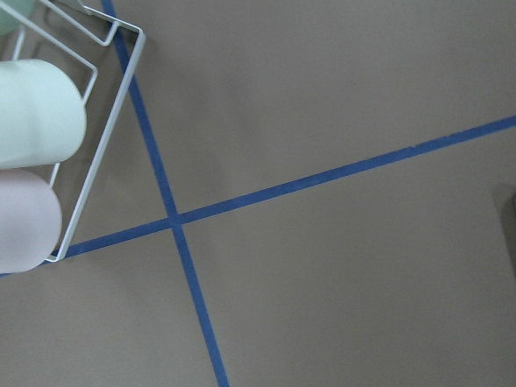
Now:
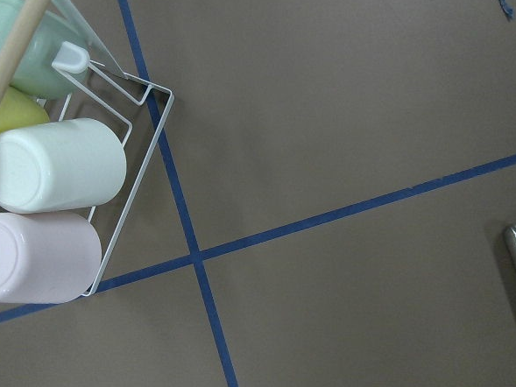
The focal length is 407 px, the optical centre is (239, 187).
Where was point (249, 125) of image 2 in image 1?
[234, 72]
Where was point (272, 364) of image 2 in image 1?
[257, 334]
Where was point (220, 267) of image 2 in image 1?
[201, 232]
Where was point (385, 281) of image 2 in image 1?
[380, 247]
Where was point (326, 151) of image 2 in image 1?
[321, 102]
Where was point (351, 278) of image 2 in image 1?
[344, 245]
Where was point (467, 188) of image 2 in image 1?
[475, 147]
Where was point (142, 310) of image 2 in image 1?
[115, 278]
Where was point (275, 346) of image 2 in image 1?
[260, 315]
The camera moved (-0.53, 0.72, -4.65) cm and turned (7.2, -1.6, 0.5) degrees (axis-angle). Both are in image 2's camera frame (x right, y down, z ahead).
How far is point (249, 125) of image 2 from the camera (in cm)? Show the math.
In image 1: (234, 72)
Lens distortion: small
With the camera's turn undone = (234, 72) rotated by (-7.2, 1.6, -0.5) degrees = (245, 126)
Parallax in x = 245 - 249 = -4 px, too small to triangulate
Depth by eye ≈ 43.8 cm
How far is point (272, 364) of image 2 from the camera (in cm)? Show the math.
In image 1: (257, 334)
Lens distortion: small
With the camera's turn undone = (257, 334) rotated by (-7.2, 1.6, -0.5) degrees = (271, 395)
Parallax in y = 395 - 364 = 31 px
Pixels from centre = 395 - 187 = 208 px
Depth = (focal length × move down - pixels from centre × move ahead) / parallax = (407 × 0.72 - 208 × (-4.65)) / 31 = (293.04 - (-967.2)) / 31 = 1260.24 / 31 = 40.7 cm
